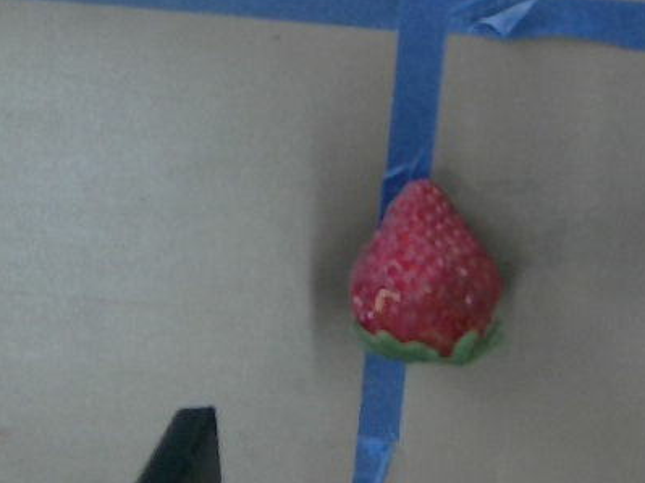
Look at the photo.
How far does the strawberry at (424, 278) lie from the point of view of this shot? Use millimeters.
Maybe 143 millimeters.
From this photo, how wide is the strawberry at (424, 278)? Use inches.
1.1 inches wide.
